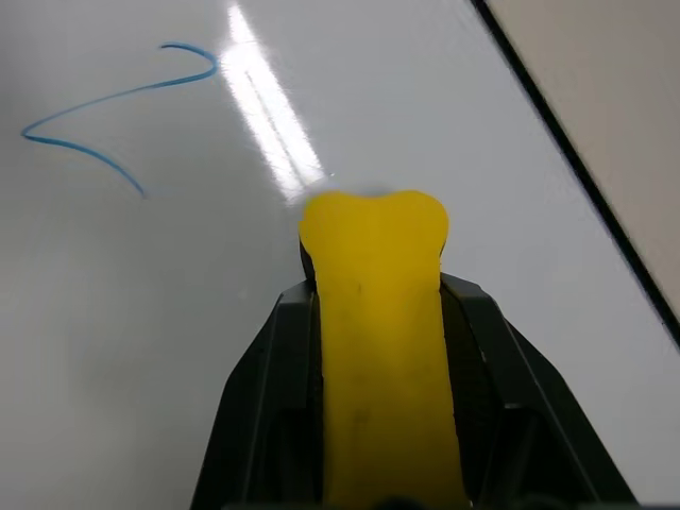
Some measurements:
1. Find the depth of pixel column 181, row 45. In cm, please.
About 12.0 cm
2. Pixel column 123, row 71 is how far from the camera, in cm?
About 11.7 cm
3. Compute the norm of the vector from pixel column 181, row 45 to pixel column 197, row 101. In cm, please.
About 1.8 cm
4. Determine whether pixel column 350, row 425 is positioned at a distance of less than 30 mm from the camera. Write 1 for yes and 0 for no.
0
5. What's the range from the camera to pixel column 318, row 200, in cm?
About 9.5 cm
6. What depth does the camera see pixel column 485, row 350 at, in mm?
About 67 mm
